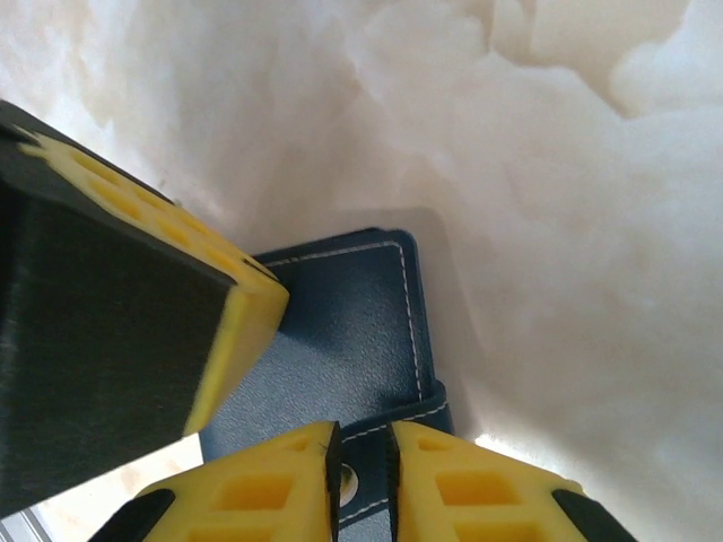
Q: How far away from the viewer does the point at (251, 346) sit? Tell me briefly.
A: 9.9 cm from the camera.
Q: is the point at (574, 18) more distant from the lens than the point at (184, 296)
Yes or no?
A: yes
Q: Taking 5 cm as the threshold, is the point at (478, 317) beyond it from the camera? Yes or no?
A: yes
